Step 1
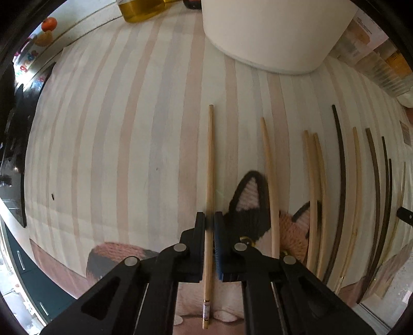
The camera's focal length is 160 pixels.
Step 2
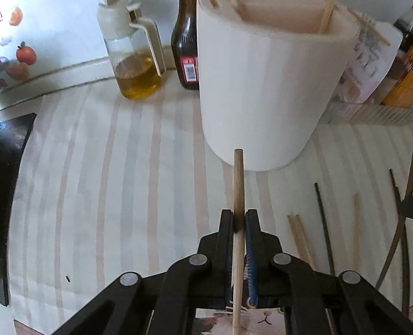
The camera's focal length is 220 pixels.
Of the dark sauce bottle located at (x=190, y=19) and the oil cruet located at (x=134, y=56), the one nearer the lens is the dark sauce bottle.
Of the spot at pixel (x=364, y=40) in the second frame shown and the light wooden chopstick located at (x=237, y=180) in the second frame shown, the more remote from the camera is the spot at pixel (x=364, y=40) in the second frame shown.
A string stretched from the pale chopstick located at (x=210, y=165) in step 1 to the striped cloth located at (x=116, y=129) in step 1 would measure 4 inches.
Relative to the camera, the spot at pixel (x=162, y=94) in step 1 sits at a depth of 6 inches.
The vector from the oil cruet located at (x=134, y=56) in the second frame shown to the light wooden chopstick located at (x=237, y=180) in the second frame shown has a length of 11 inches.
